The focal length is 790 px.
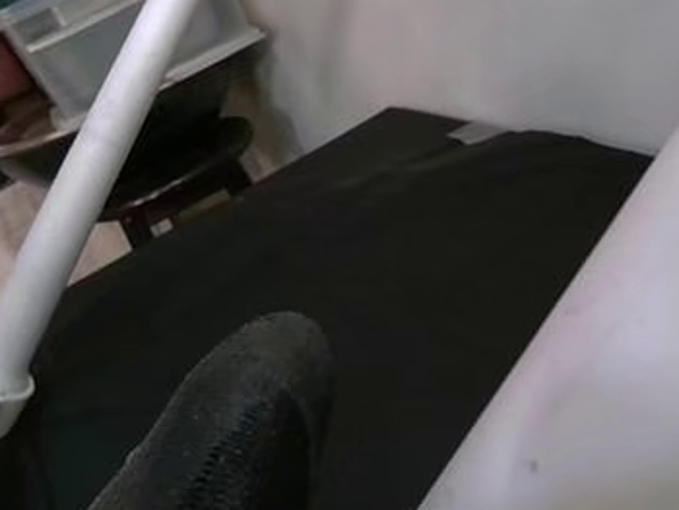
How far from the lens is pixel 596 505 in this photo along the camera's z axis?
0.193 ft

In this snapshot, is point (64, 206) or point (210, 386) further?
point (64, 206)

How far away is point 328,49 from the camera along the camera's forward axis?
2.934 ft

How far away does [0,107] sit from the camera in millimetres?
1245

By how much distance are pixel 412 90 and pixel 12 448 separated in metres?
0.497

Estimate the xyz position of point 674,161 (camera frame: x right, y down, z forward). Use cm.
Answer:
(2.8, -0.8, 6.4)

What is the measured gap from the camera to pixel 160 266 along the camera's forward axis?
0.764m

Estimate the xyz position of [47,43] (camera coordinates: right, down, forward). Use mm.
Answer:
(-325, -237, 931)

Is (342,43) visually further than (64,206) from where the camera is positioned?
Yes

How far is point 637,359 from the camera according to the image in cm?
5.9

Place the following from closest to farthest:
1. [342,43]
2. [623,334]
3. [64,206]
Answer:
[623,334] → [64,206] → [342,43]

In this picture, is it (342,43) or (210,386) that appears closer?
(210,386)

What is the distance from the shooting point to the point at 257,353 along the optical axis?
0.085m

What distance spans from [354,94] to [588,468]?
86.0cm

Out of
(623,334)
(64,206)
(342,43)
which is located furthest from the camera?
(342,43)

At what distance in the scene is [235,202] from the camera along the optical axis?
2.658 ft

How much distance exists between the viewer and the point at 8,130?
1094mm

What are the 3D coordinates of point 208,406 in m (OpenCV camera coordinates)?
(-0.012, 0.014, 0.075)

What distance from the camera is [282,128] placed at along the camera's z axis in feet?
3.772

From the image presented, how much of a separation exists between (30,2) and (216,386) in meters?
0.959

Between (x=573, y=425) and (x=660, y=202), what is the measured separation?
20 millimetres
